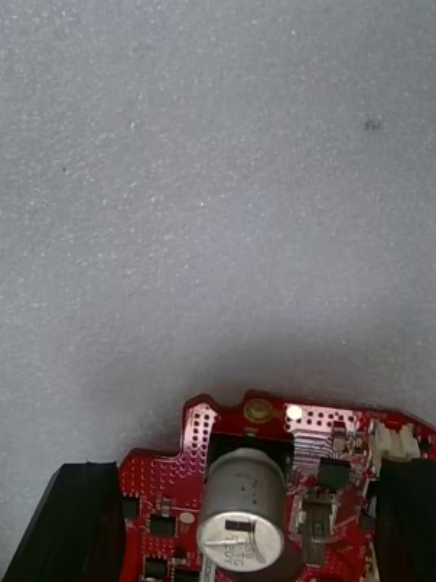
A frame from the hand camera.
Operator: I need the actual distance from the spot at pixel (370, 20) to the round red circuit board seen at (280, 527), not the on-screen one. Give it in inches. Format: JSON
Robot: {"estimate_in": 3.5}
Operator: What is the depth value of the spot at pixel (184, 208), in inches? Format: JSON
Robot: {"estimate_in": 3.9}
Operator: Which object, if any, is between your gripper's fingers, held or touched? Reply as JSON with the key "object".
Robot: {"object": "red circuit board"}
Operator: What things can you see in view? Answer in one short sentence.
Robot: I can see a red circuit board with a silver cylindrical component on it, two dark gripper fingers and a plain grey surface.
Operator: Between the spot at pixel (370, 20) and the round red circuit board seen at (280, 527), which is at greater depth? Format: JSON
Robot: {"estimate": "round red circuit board seen at (280, 527)"}
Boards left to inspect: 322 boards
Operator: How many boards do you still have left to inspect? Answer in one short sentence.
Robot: There are 322 boards left to inspect.
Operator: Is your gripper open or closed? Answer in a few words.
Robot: Open, with the fingers apart.
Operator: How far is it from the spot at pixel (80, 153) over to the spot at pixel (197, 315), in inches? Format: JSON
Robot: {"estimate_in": 1.5}
